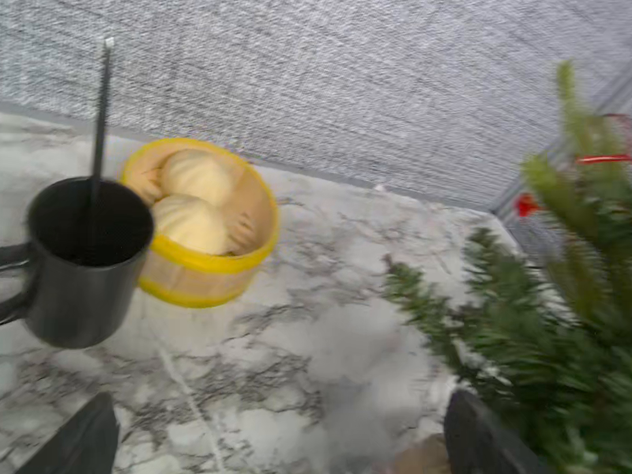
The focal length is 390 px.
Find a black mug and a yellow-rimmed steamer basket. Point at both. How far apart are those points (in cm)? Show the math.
Black mug: pixel (90, 301), depth ≈ 25.6 cm
Yellow-rimmed steamer basket: pixel (186, 277), depth ≈ 33.3 cm
Gap across the image ≈ 4.7 cm
Depth gap = 33.3 - 25.6 = 7.7 cm
Straight-line distance = √(gap across the image² + depth gap²) = √(4.7² + 7.7²) = 9.0 cm
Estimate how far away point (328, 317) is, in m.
0.426
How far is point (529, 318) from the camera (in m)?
0.199
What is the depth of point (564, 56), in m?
0.662
